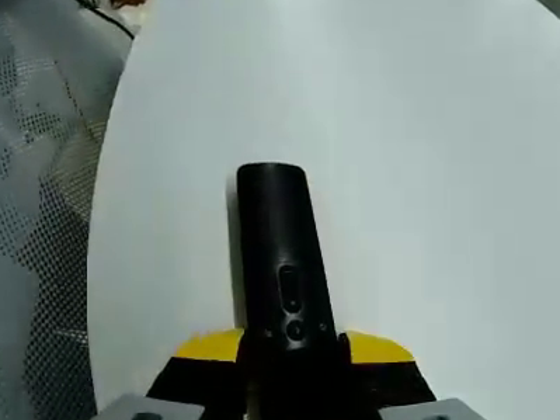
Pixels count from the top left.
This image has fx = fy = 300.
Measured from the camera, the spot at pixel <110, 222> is 158 millimetres away.
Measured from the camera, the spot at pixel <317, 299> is 114 millimetres away.
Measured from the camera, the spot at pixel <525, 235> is 154 millimetres away.
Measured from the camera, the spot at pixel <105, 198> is 165 millimetres away.
